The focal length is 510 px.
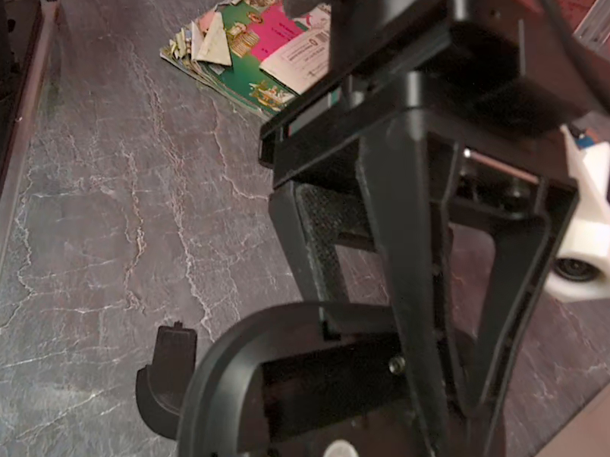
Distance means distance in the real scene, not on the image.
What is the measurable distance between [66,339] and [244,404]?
18.5cm

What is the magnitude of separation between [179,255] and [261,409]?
20.7 cm

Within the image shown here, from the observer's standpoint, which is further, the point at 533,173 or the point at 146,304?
the point at 146,304

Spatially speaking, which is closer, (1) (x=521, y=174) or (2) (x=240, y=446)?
(2) (x=240, y=446)

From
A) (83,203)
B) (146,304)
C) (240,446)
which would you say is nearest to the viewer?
(240,446)

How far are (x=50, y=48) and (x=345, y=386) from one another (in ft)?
1.180

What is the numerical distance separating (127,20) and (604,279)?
0.397 m

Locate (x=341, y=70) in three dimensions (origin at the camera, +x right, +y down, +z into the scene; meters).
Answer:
(0.011, -0.042, 0.142)

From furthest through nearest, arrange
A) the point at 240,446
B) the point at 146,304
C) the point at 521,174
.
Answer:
the point at 146,304, the point at 521,174, the point at 240,446

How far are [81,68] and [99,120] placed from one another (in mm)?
54

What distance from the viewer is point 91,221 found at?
30.7 centimetres

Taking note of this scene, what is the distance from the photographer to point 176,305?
0.290 m

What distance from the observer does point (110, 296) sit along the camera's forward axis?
283 millimetres

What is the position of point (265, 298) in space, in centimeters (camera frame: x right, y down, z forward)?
(-2.2, 3.9, 30.8)

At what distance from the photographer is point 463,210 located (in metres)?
0.131

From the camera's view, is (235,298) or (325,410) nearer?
(325,410)

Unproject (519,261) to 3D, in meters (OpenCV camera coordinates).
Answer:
(0.059, 0.008, 0.138)

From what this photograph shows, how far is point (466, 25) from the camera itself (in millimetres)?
109

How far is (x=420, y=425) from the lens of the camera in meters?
0.126

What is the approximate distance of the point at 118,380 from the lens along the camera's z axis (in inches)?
10.16

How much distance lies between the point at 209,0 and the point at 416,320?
441 millimetres

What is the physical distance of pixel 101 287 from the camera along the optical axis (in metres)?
0.284

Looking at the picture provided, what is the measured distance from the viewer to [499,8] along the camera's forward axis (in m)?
0.112
